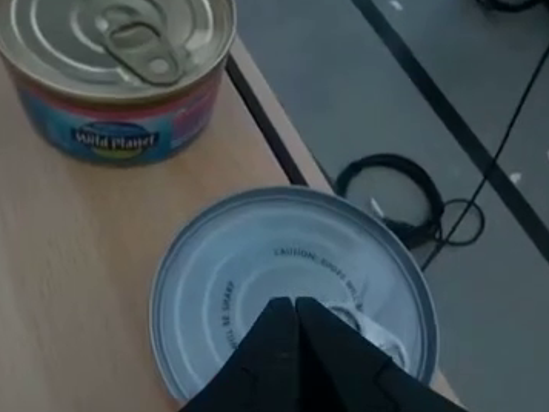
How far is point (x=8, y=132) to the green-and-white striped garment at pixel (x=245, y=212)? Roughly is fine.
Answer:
No green-and-white striped garment visible
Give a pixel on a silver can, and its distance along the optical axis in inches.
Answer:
(x=265, y=254), 6 inches
